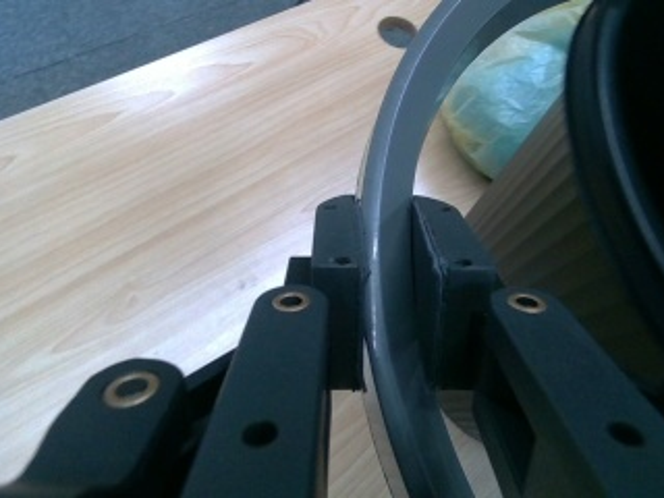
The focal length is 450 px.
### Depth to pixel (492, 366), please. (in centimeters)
7.6 centimeters.

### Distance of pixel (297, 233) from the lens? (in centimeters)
39.5 centimeters.

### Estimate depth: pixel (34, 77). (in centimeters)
111.6 centimeters.

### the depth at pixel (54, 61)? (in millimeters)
1142 millimeters.

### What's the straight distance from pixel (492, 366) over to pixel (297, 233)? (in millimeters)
326 millimeters.

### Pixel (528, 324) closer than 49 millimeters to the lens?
No.

